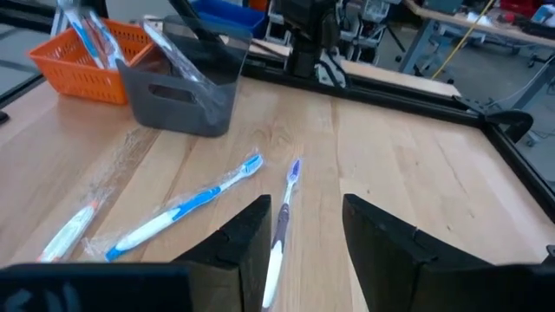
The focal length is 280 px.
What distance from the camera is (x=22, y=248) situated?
22.4cm

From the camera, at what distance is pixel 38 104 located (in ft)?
1.156

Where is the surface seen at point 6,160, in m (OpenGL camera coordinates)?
(-0.278, -0.003, -0.282)

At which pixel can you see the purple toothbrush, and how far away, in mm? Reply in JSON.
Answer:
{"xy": [282, 217], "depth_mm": 295}

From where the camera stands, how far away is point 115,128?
0.346m

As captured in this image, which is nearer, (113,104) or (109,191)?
(109,191)

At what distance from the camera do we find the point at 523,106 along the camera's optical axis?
2466 mm

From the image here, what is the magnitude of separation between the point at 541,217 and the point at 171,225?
1.560ft

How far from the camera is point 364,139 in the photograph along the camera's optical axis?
437 millimetres

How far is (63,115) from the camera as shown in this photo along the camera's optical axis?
13.64 inches

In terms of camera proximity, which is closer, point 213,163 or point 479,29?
point 213,163

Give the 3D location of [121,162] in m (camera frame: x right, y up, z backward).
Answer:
(-0.176, -0.005, -0.309)

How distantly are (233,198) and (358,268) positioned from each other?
227mm

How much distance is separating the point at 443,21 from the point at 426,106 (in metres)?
1.651

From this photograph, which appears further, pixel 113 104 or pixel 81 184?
pixel 113 104

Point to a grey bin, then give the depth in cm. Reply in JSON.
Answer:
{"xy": [186, 87], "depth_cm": 31.0}

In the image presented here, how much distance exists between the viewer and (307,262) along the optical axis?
0.264 m

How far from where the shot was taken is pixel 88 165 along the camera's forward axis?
0.974 ft

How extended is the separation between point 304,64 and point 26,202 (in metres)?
0.416

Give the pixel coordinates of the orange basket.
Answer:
(88, 61)
